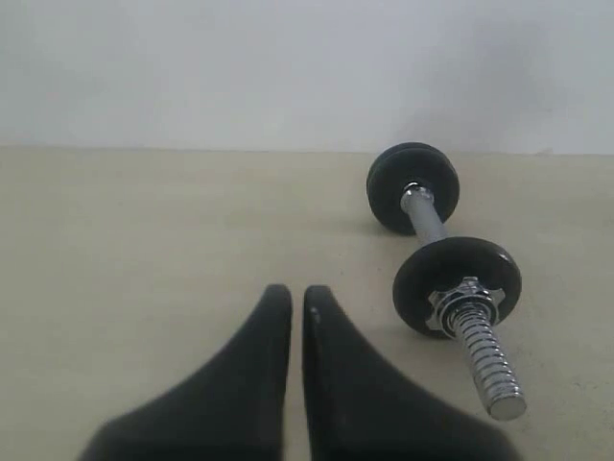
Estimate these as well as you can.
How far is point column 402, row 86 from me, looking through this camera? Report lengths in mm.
531 mm
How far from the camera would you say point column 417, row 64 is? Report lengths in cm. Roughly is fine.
52 cm
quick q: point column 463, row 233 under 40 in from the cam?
yes
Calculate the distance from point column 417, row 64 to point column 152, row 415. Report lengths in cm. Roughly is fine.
51 cm
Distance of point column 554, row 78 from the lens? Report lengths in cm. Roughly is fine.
53 cm
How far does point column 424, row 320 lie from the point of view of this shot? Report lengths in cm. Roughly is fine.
29 cm
